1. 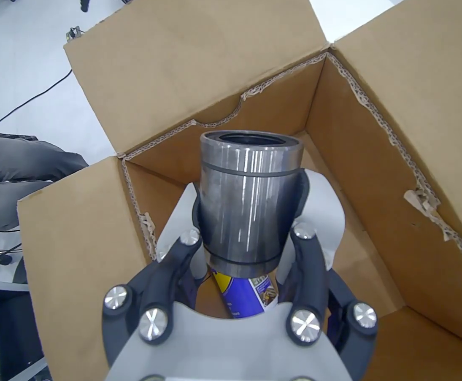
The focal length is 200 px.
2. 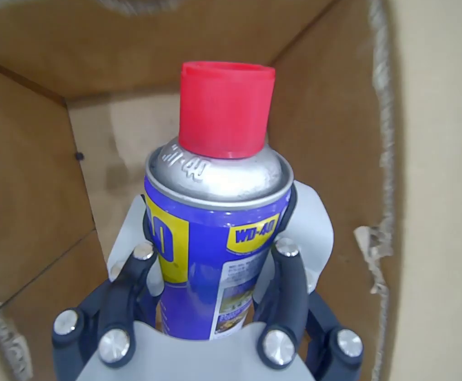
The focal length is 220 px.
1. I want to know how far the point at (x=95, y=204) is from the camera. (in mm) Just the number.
229
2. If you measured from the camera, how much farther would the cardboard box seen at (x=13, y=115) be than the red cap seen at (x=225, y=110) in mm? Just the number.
56
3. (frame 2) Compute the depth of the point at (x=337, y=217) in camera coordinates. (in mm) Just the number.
170
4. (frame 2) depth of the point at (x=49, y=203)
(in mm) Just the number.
157
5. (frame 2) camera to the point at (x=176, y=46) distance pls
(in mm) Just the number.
152
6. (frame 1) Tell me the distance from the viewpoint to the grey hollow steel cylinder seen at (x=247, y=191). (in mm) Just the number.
84
